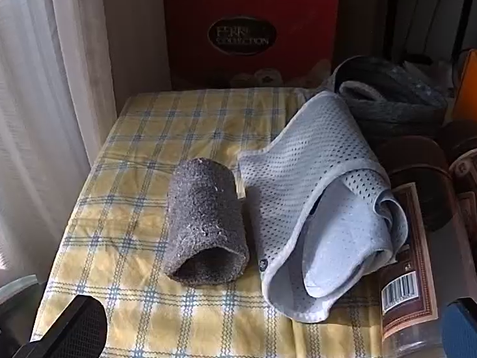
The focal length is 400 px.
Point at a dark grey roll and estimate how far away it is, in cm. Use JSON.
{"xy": [205, 228], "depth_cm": 25.2}
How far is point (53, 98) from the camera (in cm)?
38.7
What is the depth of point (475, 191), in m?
0.28
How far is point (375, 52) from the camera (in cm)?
101.4
